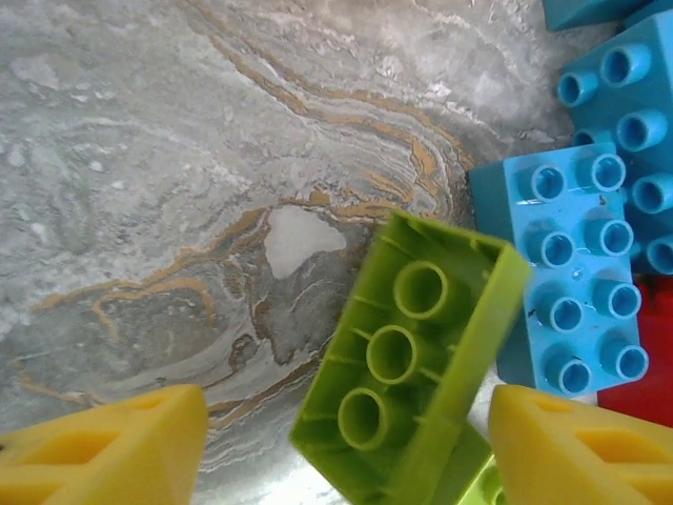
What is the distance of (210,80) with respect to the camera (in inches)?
4.18

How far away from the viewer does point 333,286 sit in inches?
4.49

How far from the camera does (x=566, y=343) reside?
104 millimetres

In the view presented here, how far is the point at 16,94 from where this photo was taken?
0.327 ft

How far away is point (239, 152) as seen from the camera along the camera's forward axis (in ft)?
0.355

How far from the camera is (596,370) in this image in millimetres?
105

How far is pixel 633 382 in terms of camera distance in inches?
4.45

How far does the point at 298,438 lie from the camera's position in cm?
9.9

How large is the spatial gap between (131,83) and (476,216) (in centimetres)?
9.8

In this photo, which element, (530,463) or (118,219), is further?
(118,219)

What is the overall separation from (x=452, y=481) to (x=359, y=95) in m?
0.104

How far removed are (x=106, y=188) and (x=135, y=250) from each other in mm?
17

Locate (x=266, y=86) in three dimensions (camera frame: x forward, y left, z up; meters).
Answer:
(0.108, 0.020, 0.044)

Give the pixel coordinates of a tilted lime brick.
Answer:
(410,358)

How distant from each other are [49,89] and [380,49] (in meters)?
0.085

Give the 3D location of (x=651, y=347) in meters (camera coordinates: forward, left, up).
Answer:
(0.105, -0.080, -0.024)

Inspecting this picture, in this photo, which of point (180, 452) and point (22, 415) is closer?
point (180, 452)
